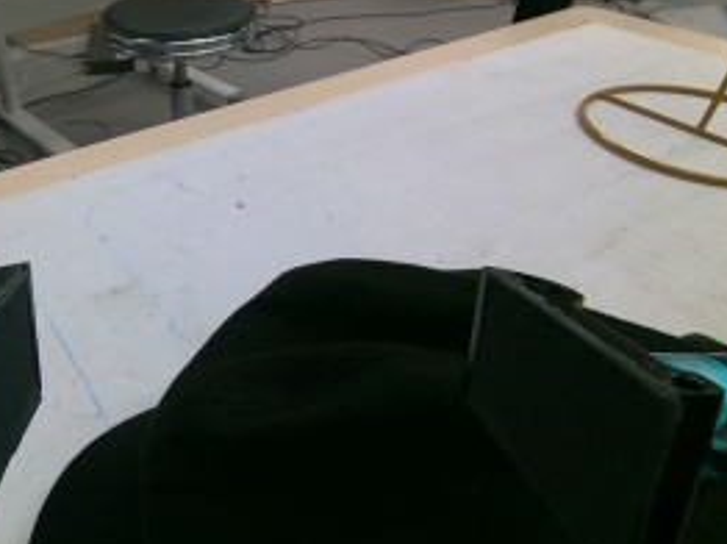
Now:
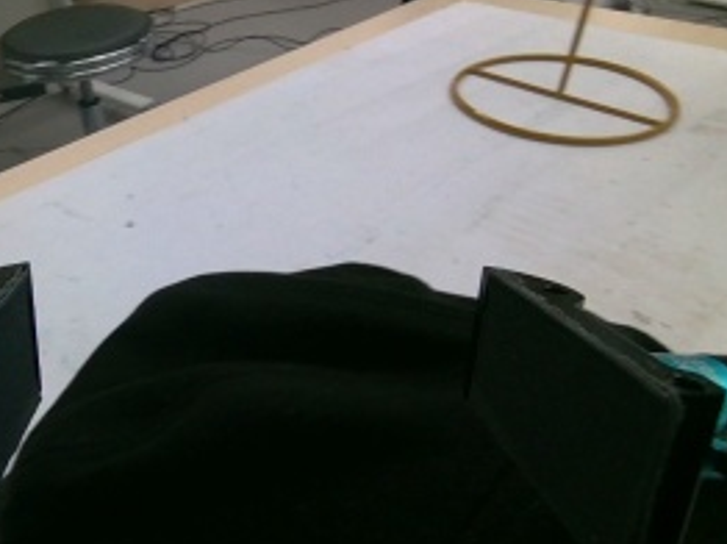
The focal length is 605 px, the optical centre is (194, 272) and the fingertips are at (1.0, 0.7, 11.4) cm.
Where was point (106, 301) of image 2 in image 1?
[215, 274]
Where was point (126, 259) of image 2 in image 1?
[236, 237]
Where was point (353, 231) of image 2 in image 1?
[468, 242]
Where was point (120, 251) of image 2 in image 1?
[231, 229]
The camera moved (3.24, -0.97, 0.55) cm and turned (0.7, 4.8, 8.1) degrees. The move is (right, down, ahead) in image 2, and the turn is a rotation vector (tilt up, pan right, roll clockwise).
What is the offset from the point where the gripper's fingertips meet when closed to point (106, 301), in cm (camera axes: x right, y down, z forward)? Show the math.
In image 1: (215, 274)
Lens distortion: small
Without the rotation = (215, 274) rotated by (-0.7, -4.8, -8.1) degrees = (165, 282)
Shift in x = 165 - 106 = 59 px
Pixels from centre = 165 - 194 = -29 px
Depth = (focal length * move right - pixels from centre * move ahead) / shift = (605 * 3.24 - (-29) * 0.55) / 59 = (1960.2 - (-15.95)) / 59 = 1976.15 / 59 = 33.5 cm
Right of the camera = (x - centre x) * depth / focal length = (106 - 194) * 33.5 / 605 = -4.9 cm
Down from the camera = (y - centre y) * depth / focal length = (301 - 272) * 33.5 / 605 = 1.6 cm
From the fingertips = (right, down, depth) - fingertips = (-4.9, 1.6, 33.5) - (1.0, 0.7, 11.4) = (-5.9, 0.9, 22.1) cm
Between the fingers? no
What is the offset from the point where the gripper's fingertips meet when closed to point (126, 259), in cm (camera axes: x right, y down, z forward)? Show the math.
In image 1: (236, 237)
Lens distortion: small
Without the rotation = (236, 237) rotated by (-0.7, -4.8, -8.1) degrees = (181, 242)
Shift in x = 181 - 126 = 55 px
Pixels from centre = 181 - 194 = -13 px
Depth = (focal length * move right - pixels from centre * move ahead) / shift = (605 * 3.24 - (-13) * 0.55) / 55 = (1960.2 - (-7.15)) / 55 = 1967.35 / 55 = 35.8 cm
Right of the camera = (x - centre x) * depth / focal length = (126 - 194) * 35.8 / 605 = -4.0 cm
Down from the camera = (y - centre y) * depth / focal length = (259 - 272) * 35.8 / 605 = -0.8 cm
From the fingertips = (right, down, depth) - fingertips = (-4.0, -0.8, 35.8) - (1.0, 0.7, 11.4) = (-5.0, -1.5, 24.4) cm
Between the fingers? no
